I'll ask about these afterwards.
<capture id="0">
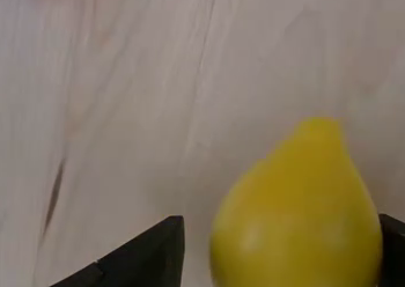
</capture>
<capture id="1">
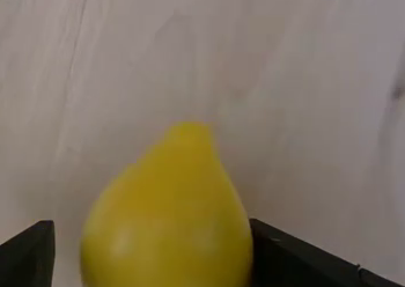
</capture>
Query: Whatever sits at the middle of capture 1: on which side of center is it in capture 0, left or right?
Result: right
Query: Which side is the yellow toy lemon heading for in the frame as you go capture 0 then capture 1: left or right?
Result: left
